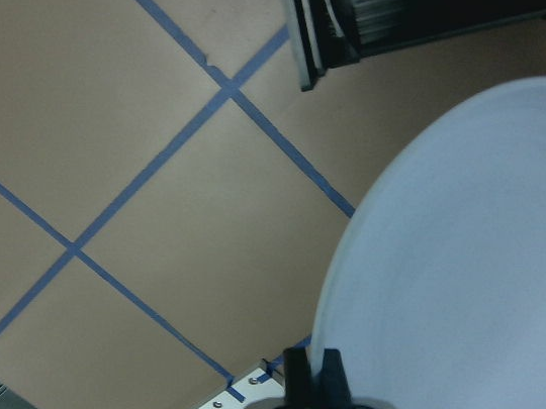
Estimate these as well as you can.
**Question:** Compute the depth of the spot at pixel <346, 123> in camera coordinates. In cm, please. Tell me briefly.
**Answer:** Approximately 38.5 centimetres.

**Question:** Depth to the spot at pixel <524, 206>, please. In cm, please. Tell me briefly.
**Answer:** 21.6 centimetres or so.

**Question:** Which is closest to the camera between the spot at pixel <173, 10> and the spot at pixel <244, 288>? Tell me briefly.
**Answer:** Pretty sure it's the spot at pixel <173, 10>.

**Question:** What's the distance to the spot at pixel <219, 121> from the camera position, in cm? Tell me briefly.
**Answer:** Approximately 39.8 centimetres.

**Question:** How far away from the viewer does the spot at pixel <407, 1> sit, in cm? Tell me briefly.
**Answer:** 32.6 centimetres, roughly.

